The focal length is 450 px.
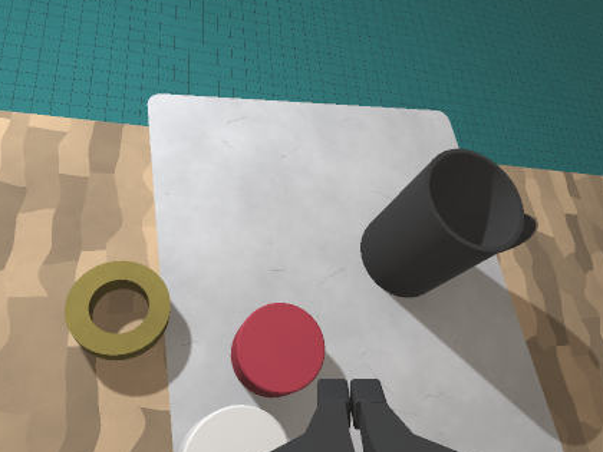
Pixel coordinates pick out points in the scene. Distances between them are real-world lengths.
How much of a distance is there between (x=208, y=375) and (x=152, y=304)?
5.6cm

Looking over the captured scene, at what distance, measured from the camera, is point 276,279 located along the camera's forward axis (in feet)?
1.046

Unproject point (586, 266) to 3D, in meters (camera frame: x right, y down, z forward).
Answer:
(0.269, 0.038, 0.412)

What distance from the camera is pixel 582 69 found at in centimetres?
174.6

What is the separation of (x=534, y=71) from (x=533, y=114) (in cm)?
22.1

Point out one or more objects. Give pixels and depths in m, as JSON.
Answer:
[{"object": "cylinder", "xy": [277, 350], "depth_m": 0.272}, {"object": "mug", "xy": [422, 240], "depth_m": 0.275}]

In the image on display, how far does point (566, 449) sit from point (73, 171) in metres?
0.408

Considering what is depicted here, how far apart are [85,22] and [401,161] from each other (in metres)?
1.080

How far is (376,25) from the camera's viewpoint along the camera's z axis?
1.489 meters

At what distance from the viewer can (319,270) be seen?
1.087 feet

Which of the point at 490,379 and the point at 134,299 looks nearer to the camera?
the point at 134,299

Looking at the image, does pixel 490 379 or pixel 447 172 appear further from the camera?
pixel 490 379

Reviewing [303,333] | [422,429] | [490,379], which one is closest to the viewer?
[303,333]

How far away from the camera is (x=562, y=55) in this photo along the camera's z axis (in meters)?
1.745

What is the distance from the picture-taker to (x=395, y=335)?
32.6 cm

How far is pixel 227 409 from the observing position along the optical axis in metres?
0.229

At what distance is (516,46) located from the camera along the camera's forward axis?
65.97 inches

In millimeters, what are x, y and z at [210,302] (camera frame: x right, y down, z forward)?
(-60, 51, 299)
